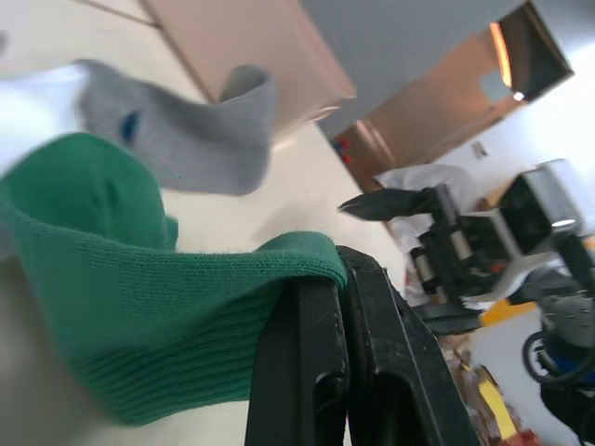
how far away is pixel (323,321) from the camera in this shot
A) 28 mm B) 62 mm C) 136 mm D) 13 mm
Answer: B
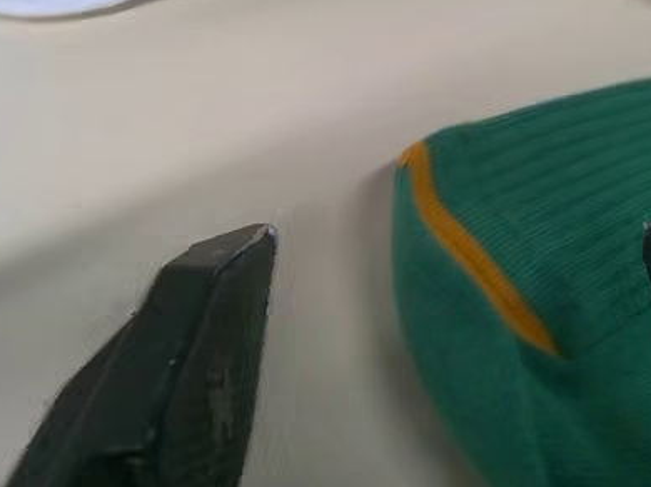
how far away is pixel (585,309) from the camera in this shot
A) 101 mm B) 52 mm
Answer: A
